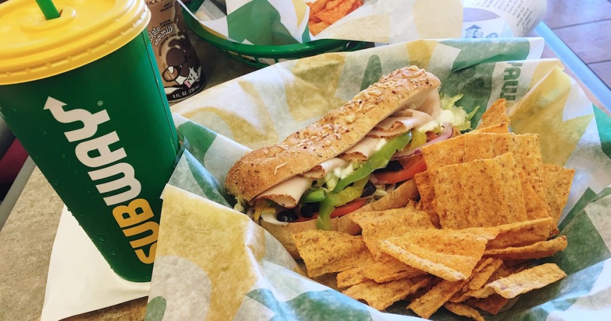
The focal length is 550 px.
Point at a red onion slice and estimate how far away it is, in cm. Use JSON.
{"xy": [417, 149], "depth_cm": 35.9}
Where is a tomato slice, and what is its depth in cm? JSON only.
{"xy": [339, 210], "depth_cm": 34.1}
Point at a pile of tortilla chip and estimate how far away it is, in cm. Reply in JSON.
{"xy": [456, 229], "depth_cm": 31.2}
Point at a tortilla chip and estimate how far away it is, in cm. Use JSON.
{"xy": [438, 252], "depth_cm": 29.6}
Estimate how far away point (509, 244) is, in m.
0.30
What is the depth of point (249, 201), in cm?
33.6
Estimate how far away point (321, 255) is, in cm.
30.5
